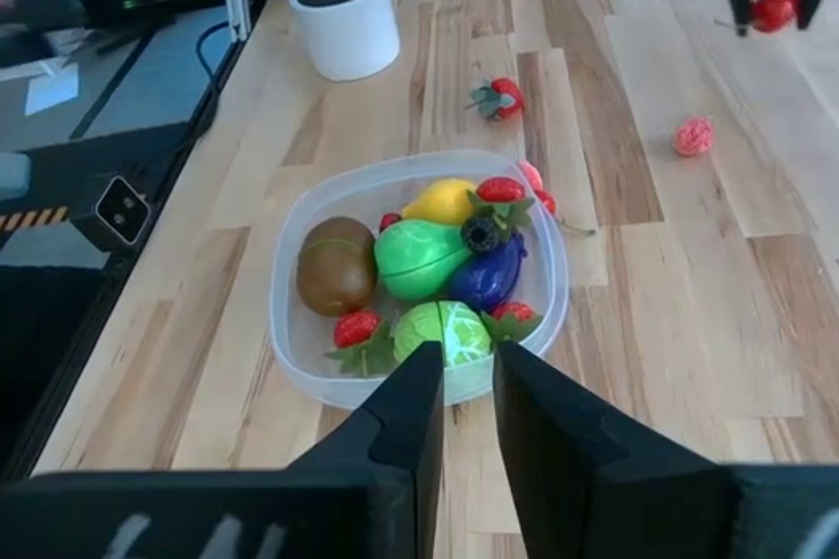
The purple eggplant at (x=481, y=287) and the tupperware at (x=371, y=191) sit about six inches from each other.
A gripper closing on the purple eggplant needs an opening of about one inch.
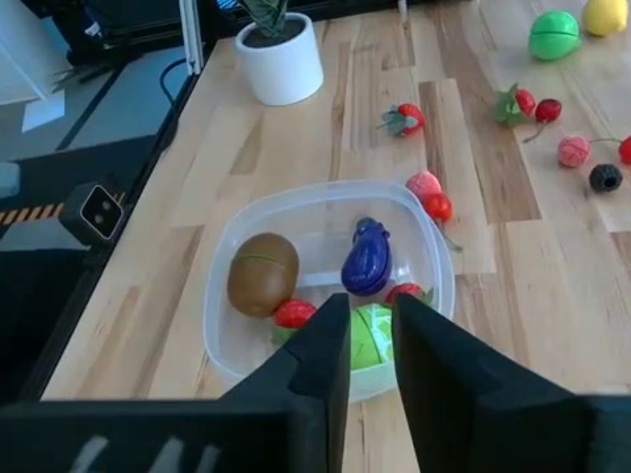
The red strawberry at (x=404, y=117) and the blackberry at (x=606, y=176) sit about seven inches from each other.
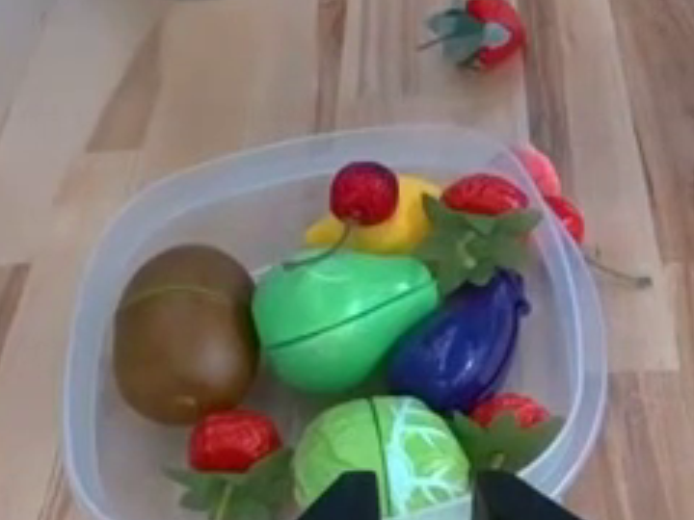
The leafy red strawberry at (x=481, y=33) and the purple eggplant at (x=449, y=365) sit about eight inches from each other.
